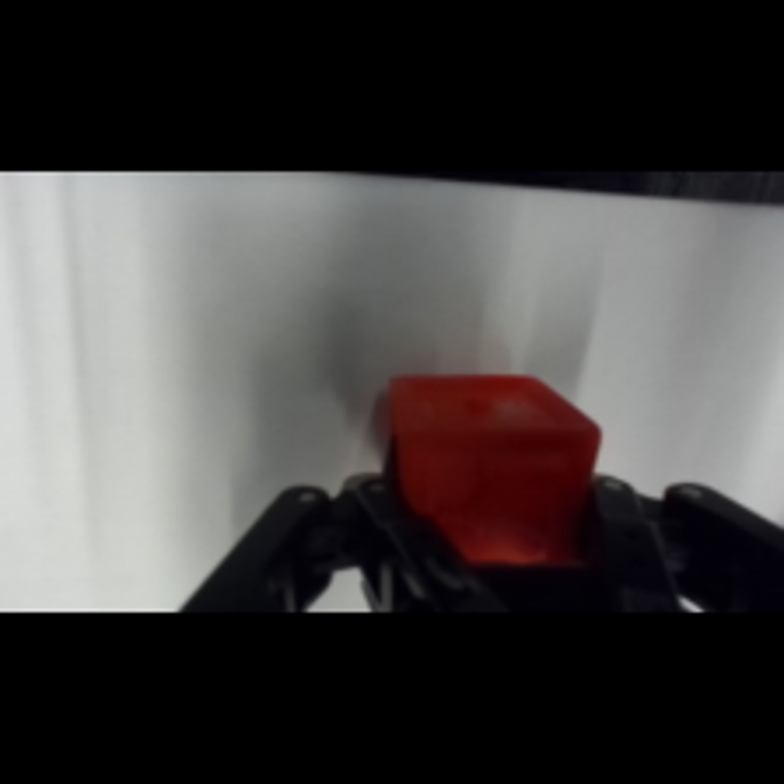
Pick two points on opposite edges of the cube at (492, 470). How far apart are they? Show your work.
Actual span ~ 5.3 cm
Endpoints: (397, 470), (593, 470)
Span in the image = 593 - 397 = 196 px
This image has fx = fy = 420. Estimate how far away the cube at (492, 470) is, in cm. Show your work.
Depth = focal length * actual span / span in the image = 420 * 5.3 / 196 = 11.4 cm
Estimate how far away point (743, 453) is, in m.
0.197
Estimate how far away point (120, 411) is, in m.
0.169
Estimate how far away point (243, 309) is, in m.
0.163
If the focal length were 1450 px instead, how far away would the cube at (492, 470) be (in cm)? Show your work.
Depth = focal length * actual span / span in the image = 1450 * 5.3 / 196 = 39.2 cm
